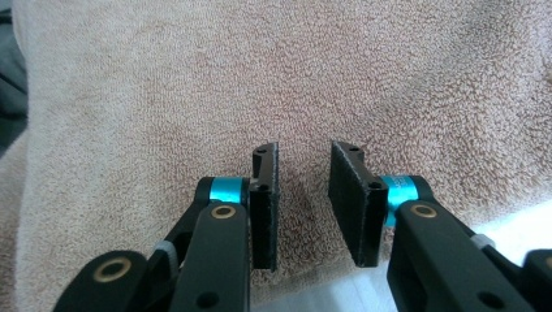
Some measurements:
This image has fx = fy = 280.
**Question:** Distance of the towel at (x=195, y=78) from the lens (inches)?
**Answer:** 6.0 in

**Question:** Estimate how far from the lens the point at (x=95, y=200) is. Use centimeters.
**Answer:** 12.0 cm

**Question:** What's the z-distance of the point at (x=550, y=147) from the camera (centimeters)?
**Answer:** 9.3 cm

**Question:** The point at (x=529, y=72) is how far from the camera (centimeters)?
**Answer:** 10.6 cm

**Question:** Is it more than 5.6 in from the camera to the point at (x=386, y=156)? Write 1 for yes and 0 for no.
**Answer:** 0

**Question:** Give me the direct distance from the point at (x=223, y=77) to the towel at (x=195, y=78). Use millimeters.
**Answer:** 15 mm

